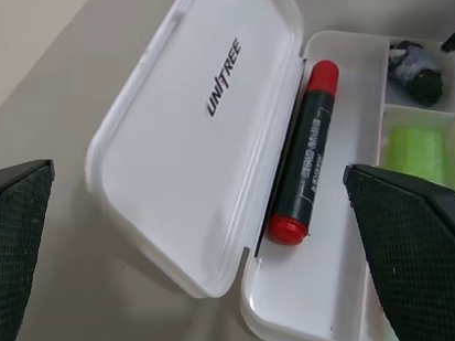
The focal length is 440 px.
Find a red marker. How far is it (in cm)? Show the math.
Pixel: (290, 214)
Opposite edges: (290, 149), (321, 155)
Apparent span = √((321 - 290)² + (155 - 149)²) = 32 px
True span ≈ 1.6 cm
Depth = focal length · true span / apparent span = 440 · 1.6 / 32 = 22.0 cm
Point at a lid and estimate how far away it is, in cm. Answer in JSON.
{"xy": [185, 114], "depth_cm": 18.0}
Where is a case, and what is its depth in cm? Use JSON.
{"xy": [183, 194], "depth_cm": 17.1}
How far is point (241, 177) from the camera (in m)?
0.208
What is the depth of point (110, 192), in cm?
14.0
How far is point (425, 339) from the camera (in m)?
0.071
